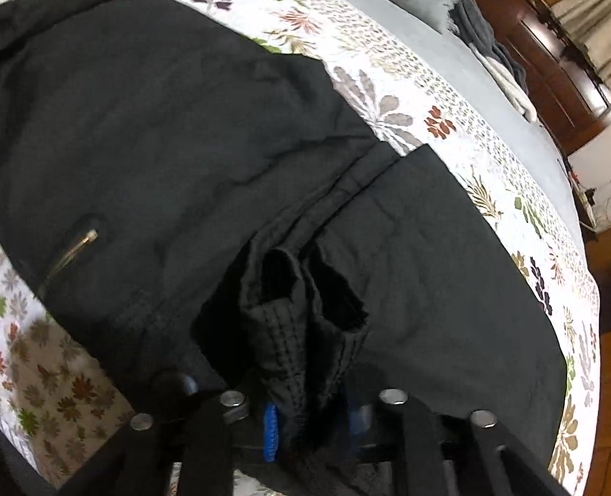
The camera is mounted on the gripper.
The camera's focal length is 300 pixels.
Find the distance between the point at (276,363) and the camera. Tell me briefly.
About 8.2 cm.
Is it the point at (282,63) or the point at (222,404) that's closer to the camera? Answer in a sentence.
The point at (222,404) is closest.
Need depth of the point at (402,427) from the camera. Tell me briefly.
Maybe 6.2 cm.
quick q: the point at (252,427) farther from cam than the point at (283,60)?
no
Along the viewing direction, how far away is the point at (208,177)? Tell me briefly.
Around 14.0 cm.
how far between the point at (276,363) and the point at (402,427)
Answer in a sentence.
It's about 4.0 cm.
